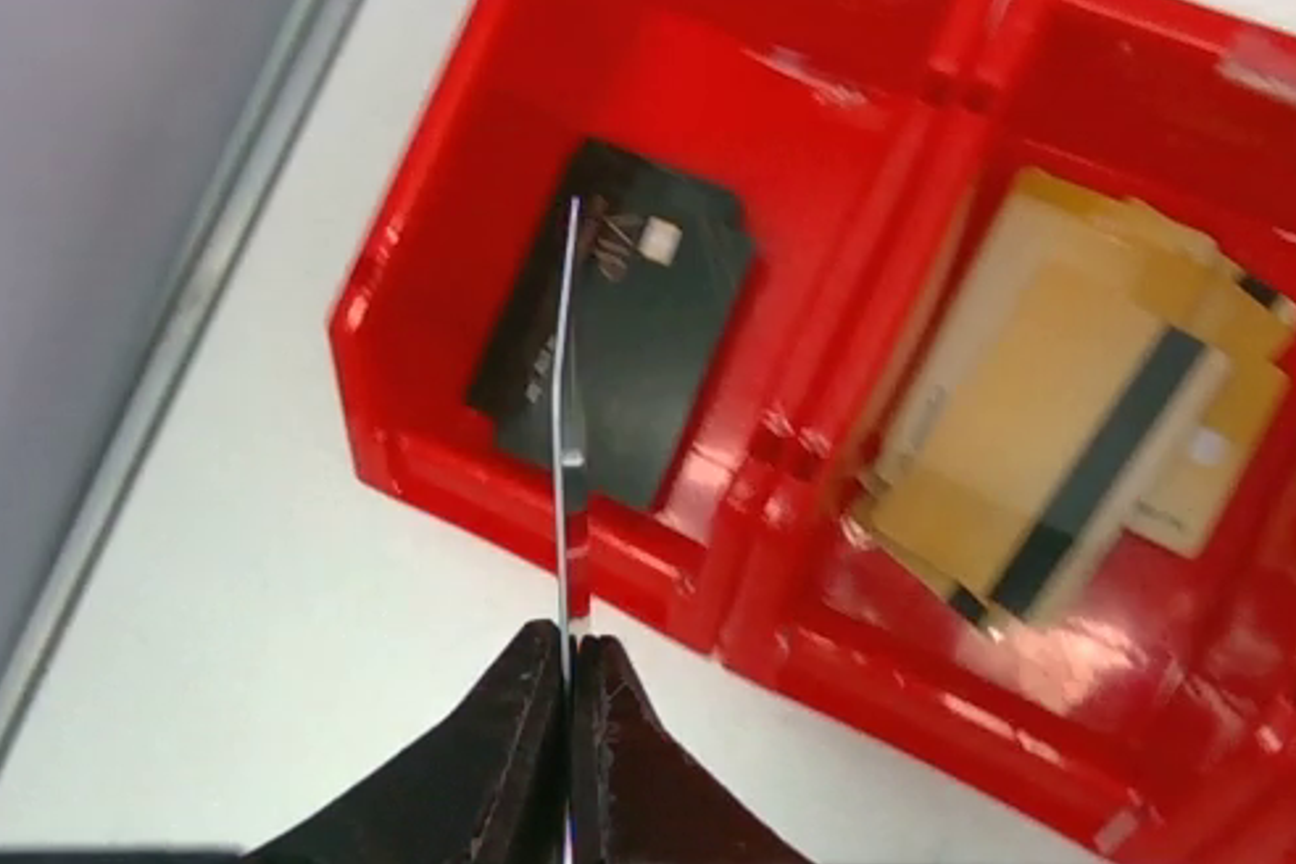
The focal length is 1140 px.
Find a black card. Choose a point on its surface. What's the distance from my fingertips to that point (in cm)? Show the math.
Where the fingertips would meet: at (573, 655), depth ≈ 14.9 cm
Black card: at (662, 219), depth ≈ 33.6 cm
Ahead = object depth - fingertip depth = 33.6 - 14.9 = 18.7 cm
Right of the fingertips ≈ 2.0 cm
Down from the fingertips ≈ -10.7 cm
Straight-line distance = sqrt(ahead^2 + right^2 + down^2) = sqrt(18.7^2 + 2.0^2 + (-10.7)^2) = 21.6 cm
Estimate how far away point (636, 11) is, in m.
0.342
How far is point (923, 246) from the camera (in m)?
0.253
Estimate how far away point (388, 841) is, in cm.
7.9
